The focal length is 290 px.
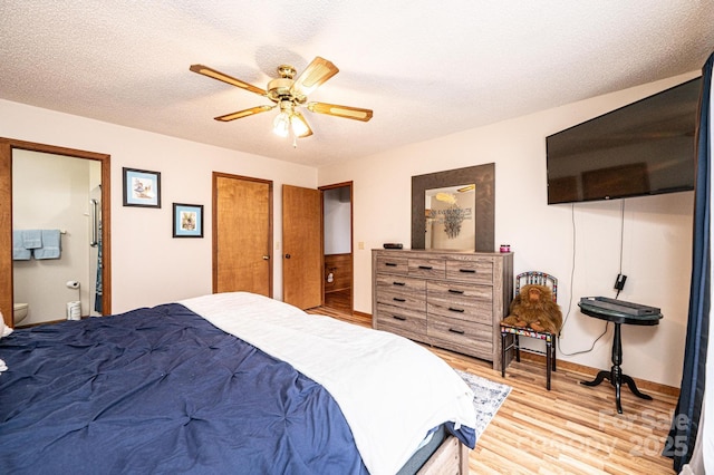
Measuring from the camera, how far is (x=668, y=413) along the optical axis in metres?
2.06

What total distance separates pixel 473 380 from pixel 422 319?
819 millimetres

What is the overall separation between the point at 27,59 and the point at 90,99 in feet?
1.93

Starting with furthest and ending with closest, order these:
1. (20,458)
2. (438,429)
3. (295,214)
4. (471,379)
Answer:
(295,214)
(471,379)
(438,429)
(20,458)

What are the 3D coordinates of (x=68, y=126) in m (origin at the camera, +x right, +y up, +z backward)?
(-2.80, 1.08, -2.82)

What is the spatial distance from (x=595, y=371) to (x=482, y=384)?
41.1 inches

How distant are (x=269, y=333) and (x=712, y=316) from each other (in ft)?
7.15

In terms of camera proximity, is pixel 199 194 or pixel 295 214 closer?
pixel 199 194

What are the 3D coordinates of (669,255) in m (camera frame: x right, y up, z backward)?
(2.40, -0.14, -2.23)

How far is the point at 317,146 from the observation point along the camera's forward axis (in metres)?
3.79

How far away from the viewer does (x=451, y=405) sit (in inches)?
51.4

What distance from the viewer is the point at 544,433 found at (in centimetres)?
187

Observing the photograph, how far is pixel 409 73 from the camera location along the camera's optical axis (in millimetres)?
2098

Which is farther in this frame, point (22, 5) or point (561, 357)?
point (561, 357)

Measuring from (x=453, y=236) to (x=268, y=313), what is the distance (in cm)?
232

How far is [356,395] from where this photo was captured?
1.06 meters

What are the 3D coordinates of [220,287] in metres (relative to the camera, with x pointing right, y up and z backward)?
(-1.82, -0.66, -3.87)

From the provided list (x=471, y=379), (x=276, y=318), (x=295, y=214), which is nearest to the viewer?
(x=276, y=318)

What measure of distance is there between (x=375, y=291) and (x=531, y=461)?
2.20m

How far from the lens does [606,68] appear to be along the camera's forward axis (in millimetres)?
2059

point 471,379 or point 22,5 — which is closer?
point 22,5

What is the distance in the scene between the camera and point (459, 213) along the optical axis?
3377mm

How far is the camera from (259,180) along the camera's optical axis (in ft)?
13.9
